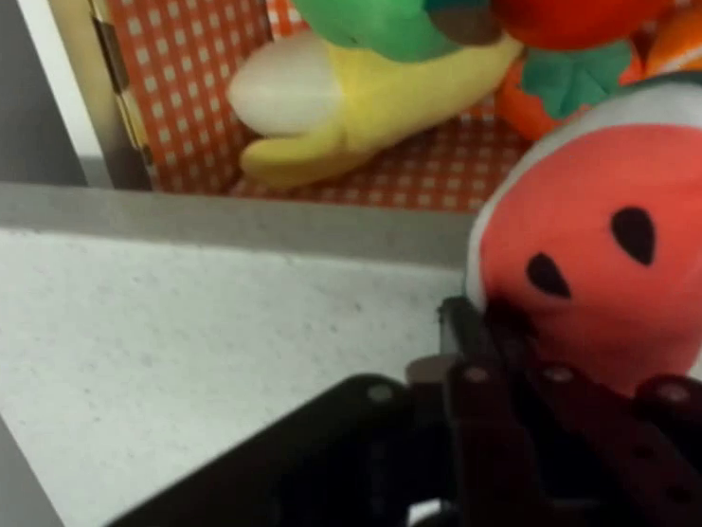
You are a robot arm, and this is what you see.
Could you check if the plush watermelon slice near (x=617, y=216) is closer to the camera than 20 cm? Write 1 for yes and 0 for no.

1

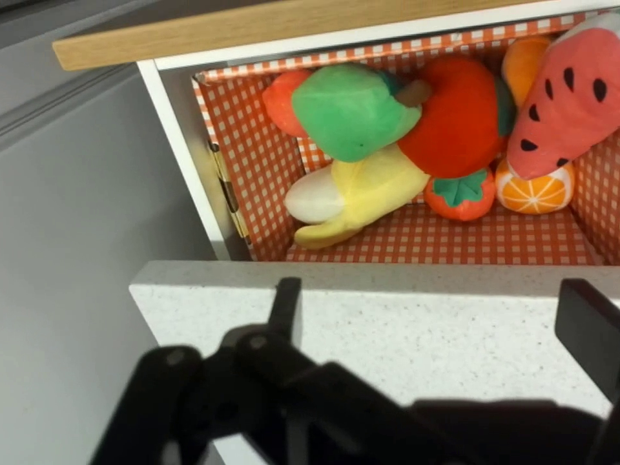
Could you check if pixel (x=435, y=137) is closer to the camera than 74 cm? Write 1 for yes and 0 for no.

1

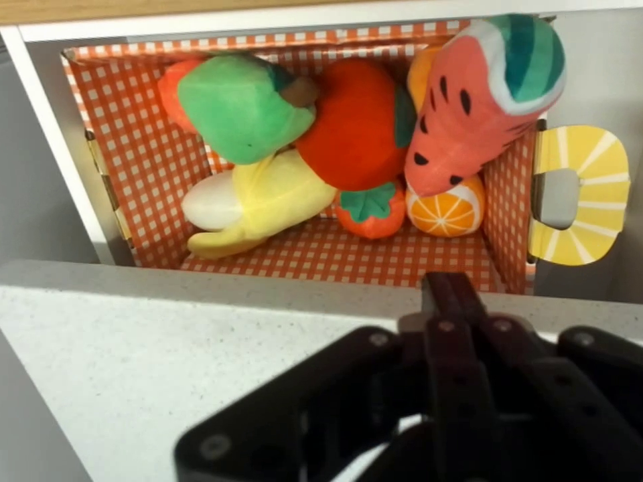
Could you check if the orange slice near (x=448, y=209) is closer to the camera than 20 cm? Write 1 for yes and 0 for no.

0

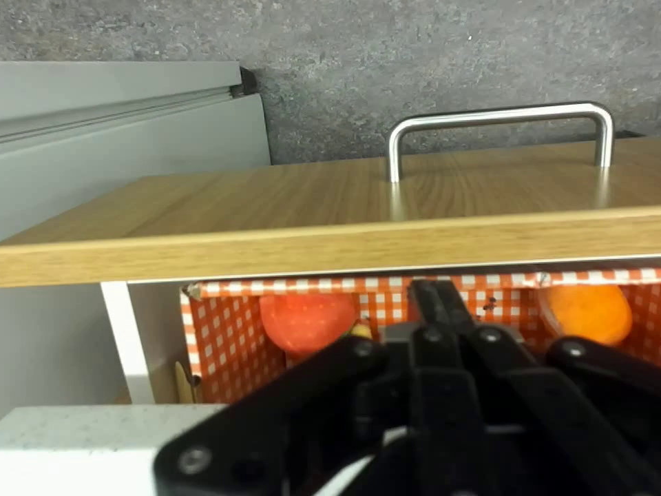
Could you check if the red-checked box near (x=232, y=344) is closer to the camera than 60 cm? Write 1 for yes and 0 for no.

1

